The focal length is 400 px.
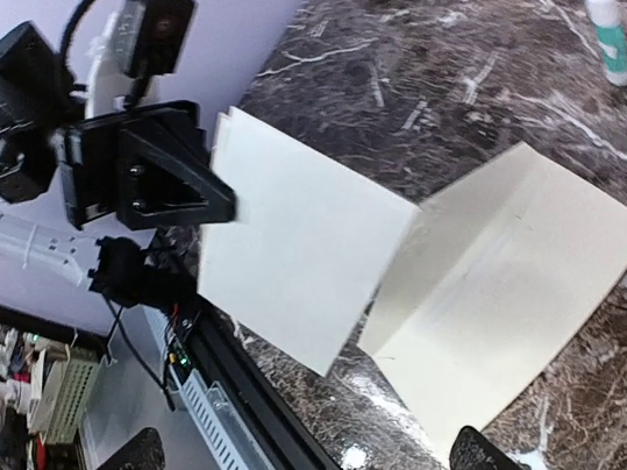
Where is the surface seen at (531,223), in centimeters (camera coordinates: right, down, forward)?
(16.3, -0.9, 26.8)

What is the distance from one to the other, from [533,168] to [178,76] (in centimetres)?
61.3

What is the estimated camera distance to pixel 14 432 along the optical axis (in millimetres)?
2282

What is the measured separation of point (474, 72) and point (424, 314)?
0.244 meters

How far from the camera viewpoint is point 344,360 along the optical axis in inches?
13.60

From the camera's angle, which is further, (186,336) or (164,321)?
(164,321)

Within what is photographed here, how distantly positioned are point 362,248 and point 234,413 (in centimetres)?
32.7

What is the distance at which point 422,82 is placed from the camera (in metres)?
0.403

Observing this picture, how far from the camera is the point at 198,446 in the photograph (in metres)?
0.436

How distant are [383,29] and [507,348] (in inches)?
17.04

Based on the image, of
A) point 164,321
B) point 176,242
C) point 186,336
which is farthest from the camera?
point 176,242

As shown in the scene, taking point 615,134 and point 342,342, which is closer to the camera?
point 342,342

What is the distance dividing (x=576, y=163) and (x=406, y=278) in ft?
0.560

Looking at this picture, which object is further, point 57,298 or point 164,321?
point 57,298

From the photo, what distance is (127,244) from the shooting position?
52.3cm

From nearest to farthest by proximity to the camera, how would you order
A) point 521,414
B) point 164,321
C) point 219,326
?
point 521,414, point 219,326, point 164,321

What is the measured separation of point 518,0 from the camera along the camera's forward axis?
344 mm

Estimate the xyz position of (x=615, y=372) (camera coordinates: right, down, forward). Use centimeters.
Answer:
(19.1, 8.4, 19.1)

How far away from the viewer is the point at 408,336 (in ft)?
1.009

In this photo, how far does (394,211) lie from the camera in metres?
0.158

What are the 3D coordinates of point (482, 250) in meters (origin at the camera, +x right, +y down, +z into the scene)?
(0.131, 0.011, 0.290)

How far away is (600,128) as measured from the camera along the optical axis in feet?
0.817

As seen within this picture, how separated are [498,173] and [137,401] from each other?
0.620 metres
